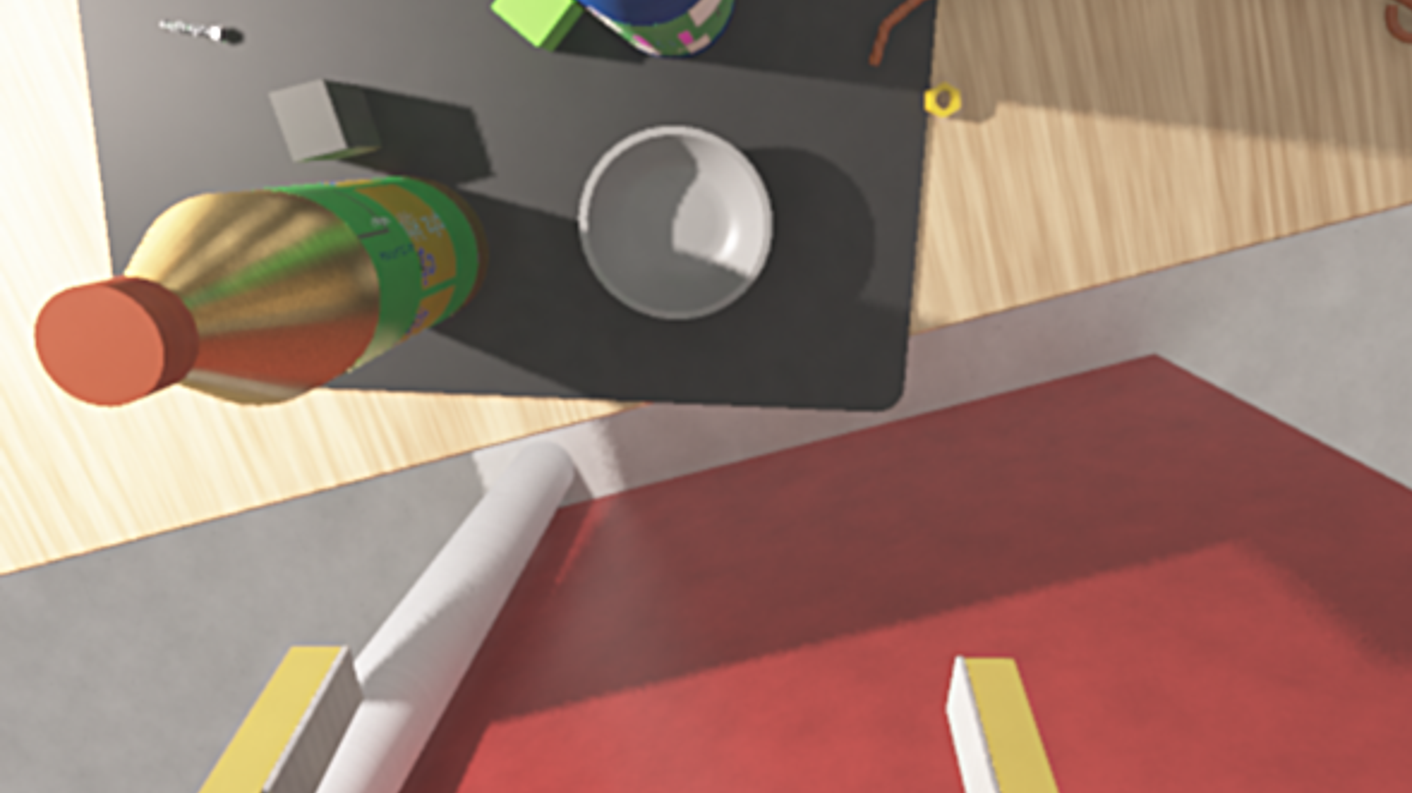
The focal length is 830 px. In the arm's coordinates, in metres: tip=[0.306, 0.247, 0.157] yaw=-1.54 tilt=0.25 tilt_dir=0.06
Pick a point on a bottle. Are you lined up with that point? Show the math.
Bottle: at (267, 293)
Going straight down, the gripper lands at: (724, 331)
Gap right in the image ≈ -0.120 m
Gap up in the image ≈ 0.041 m
Image right, in the arm's axes = (cos(yaw), sin(yaw)) = (cos(-1.54), sin(-1.54)) = (0.031, -1.000)
Image up, in the arm's axes = (-sin(yaw), cos(yaw)) = (1.000, 0.031)
Move = gap right × image right + gap up × image up = -0.120 × (0.031, -1.000) + 0.041 × (1.000, 0.031) = (0.037, 0.121) m
New position = tip + move = (0.306, 0.247) + (0.037, 0.121) = (0.343, 0.368) m
Length of the move = √(0.037² + 0.121²) = 0.127 m
Lined up (within 0.02 m)? 0.127 ≥ 0.02, so no
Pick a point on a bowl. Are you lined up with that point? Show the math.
Bowl: at (674, 221)
Going straight down, the gripper lands at: (724, 331)
Gap right in the image ≈ -0.023 m
Gap up in the image ≈ 0.050 m
Image right, in the arm's axes = (cos(yaw), sin(yaw)) = (cos(-1.54), sin(-1.54)) = (0.031, -1.000)
Image up, in the arm's axes = (-sin(yaw), cos(yaw)) = (1.000, 0.031)
Move = gap right × image right + gap up × image up = -0.023 × (0.031, -1.000) + 0.050 × (1.000, 0.031) = (0.049, 0.025) m
New position = tip + move = (0.306, 0.247) + (0.049, 0.025) = (0.355, 0.272) m
Length of the move = √(0.049² + 0.025²) = 0.055 m
Lined up (within 0.02 m)? 0.055 ≥ 0.02, so no
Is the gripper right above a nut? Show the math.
Nut: at (952, 94)
Going straight down, the gripper lands at: (724, 331)
Gap right in the image ≈ 0.095 m
Gap up in the image ≈ 0.108 m
Image right, in the arm's axes = (cos(yaw), sin(yaw)) = (cos(-1.54), sin(-1.54)) = (0.031, -1.000)
Image up, in the arm's axes = (-sin(yaw), cos(yaw)) = (1.000, 0.031)
Move = gap right × image right + gap up × image up = 0.095 × (0.031, -1.000) + 0.108 × (1.000, 0.031) = (0.111, -0.092) m
New position = tip + move = (0.306, 0.247) + (0.111, -0.092) = (0.417, 0.155) m
Length of the move = √(0.111² + (-0.092)²) = 0.144 m
Lined up (within 0.02 m)? 0.144 ≥ 0.02, so no
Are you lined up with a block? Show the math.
Block: at (538, 8)
Going straight down, the gripper lands at: (724, 331)
Gap right in the image ≈ -0.077 m
Gap up in the image ≈ 0.134 m
Image right, in the arm's axes = (cos(yaw), sin(yaw)) = (cos(-1.54), sin(-1.54)) = (0.031, -1.000)
Image up, in the arm's axes = (-sin(yaw), cos(yaw)) = (1.000, 0.031)
Move = gap right × image right + gap up × image up = -0.077 × (0.031, -1.000) + 0.134 × (1.000, 0.031) = (0.132, 0.081) m
New position = tip + move = (0.306, 0.247) + (0.132, 0.081) = (0.438, 0.328) m
Length of the move = √(0.132² + 0.081²) = 0.155 m
Lined up (within 0.02 m)? 0.155 ≥ 0.02, so no
